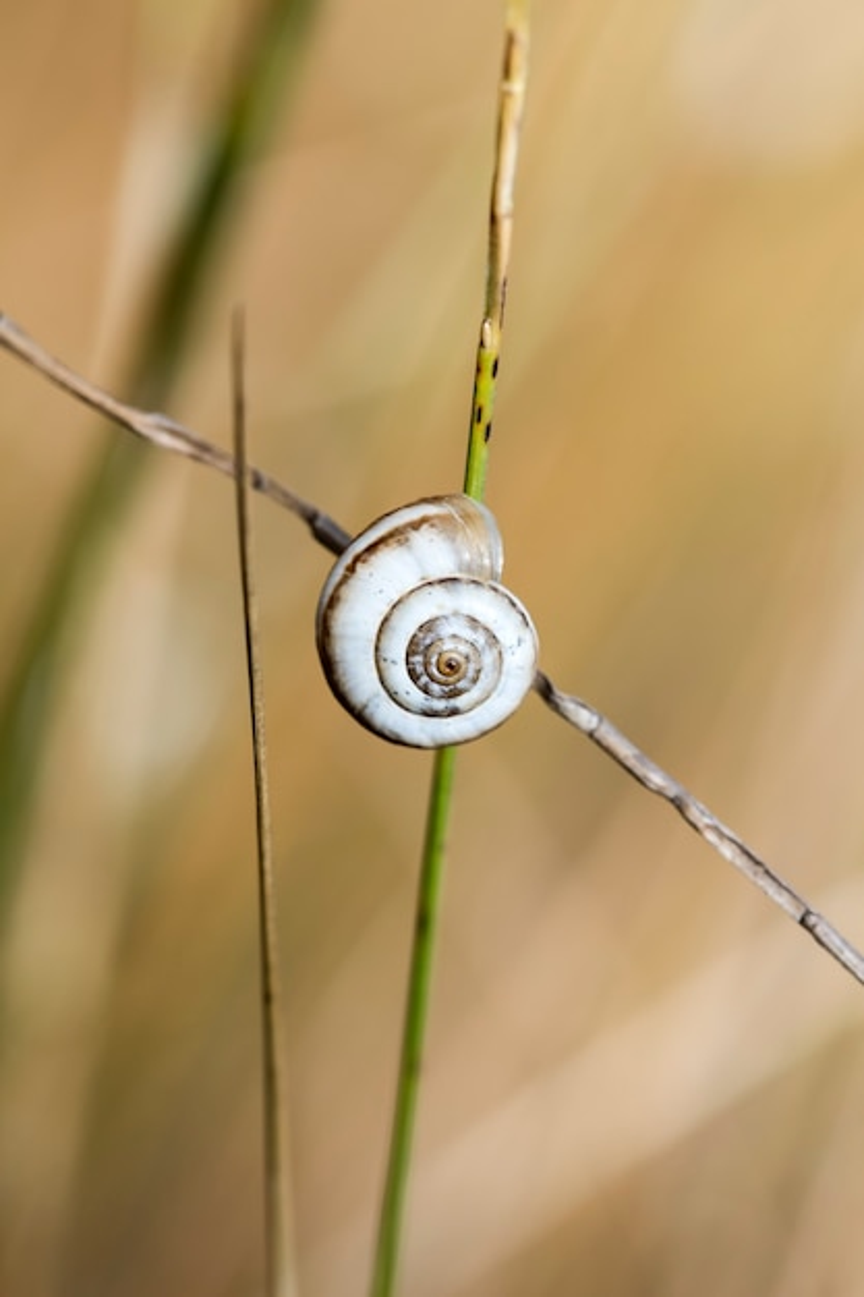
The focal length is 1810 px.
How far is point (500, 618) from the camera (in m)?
0.105
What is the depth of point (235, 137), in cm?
10.7
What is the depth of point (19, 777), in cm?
12.5
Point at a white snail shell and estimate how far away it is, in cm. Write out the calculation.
Location: (425, 626)
Opposite edges: (417, 504), (436, 746)
Apparent size = sqrt((436 - 417)^2 + (746 - 504)^2) = 243 px
True size: about 1.4 cm
Depth = focal length * true size / apparent size = 1810 * 1.4 / 243 = 10.4 cm
